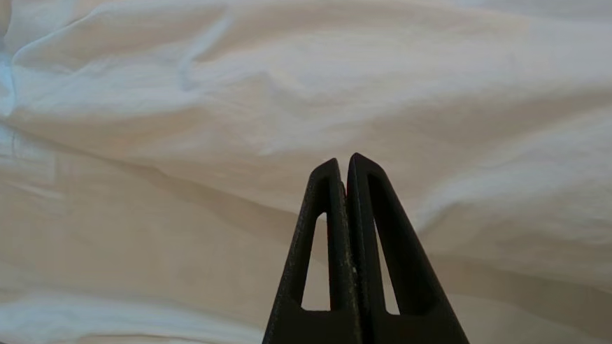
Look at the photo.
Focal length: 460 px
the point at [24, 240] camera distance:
486 mm
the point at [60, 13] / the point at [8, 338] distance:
386 mm
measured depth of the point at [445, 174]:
304 mm
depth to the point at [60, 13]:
367 mm
